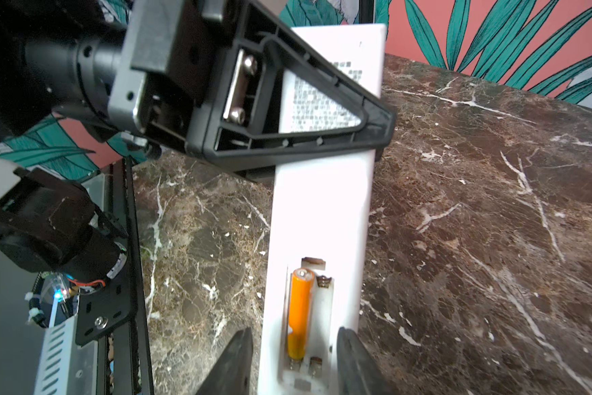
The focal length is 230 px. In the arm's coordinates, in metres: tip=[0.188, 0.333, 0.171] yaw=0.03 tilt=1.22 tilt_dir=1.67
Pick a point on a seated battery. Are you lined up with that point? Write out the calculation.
Seated battery: at (300, 310)
Where the gripper would land, going straight down: (298, 356)
Error right in the picture ~ 0.004 m
Error up in the picture ~ 0.014 m
Picture right, in the arm's axes = (cos(yaw), sin(yaw)) = (cos(0.03), sin(0.03)) = (1.000, 0.030)
Picture up, in the arm's axes = (-sin(yaw), cos(yaw)) = (-0.030, 1.000)
Move = error right * picture right + error up * picture up = 0.004 * (1.000, 0.030) + 0.014 * (-0.030, 1.000) = (0.004, 0.014) m
Target = tip + move = (0.188, 0.333) + (0.004, 0.014) = (0.192, 0.347) m
Length of the move = sqrt(0.004**2 + 0.014**2) = 0.015 m
Lined up (within 0.02 m)? 0.015 < 0.02, so yes
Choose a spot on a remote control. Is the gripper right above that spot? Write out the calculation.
Remote control: at (321, 205)
Where the gripper would land, going straight down: (298, 356)
Error right in the picture ~ 0.020 m
Error up in the picture ~ 0.050 m
Picture right, in the arm's axes = (cos(yaw), sin(yaw)) = (cos(0.03), sin(0.03)) = (1.000, 0.030)
Picture up, in the arm's axes = (-sin(yaw), cos(yaw)) = (-0.030, 1.000)
Move = error right * picture right + error up * picture up = 0.020 * (1.000, 0.030) + 0.050 * (-0.030, 1.000) = (0.018, 0.051) m
Target = tip + move = (0.188, 0.333) + (0.018, 0.051) = (0.206, 0.384) m
Length of the move = sqrt(0.018**2 + 0.051**2) = 0.054 m
Lined up (within 0.02 m)? 0.054 >= 0.02, so no
